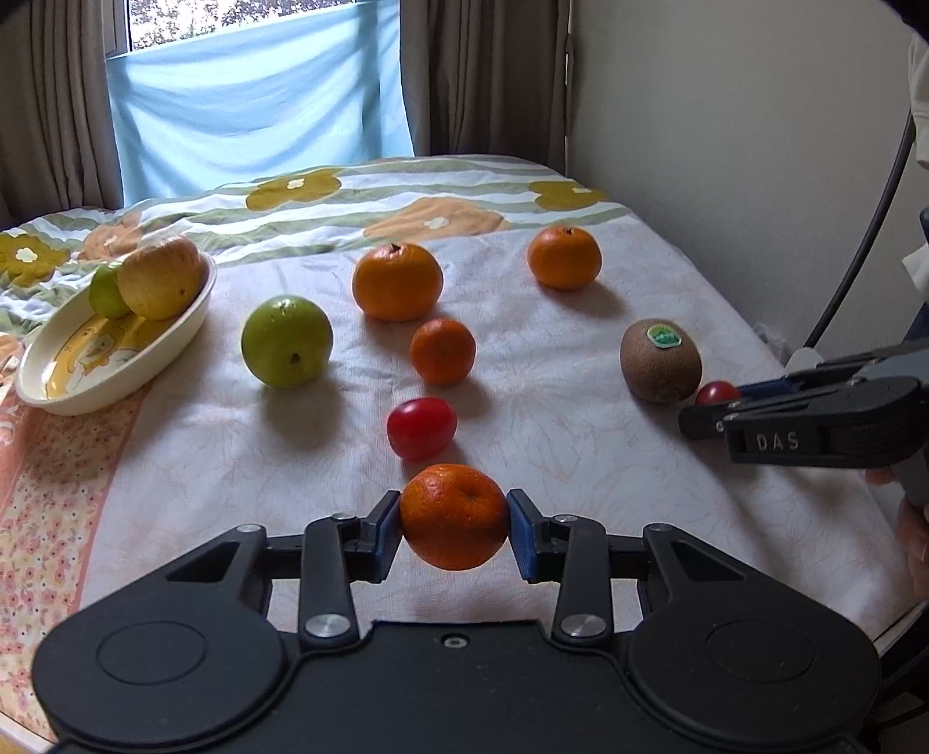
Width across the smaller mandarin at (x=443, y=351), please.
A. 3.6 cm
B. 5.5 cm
A
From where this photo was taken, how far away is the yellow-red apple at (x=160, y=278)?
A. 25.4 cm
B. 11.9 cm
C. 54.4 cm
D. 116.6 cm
A
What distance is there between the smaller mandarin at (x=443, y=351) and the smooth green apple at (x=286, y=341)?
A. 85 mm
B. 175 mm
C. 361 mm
A
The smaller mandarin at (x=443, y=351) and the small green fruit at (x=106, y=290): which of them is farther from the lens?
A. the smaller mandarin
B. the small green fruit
B
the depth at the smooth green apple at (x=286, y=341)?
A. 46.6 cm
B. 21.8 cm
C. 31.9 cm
B
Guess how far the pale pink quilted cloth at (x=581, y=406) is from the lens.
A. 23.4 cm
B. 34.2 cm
A
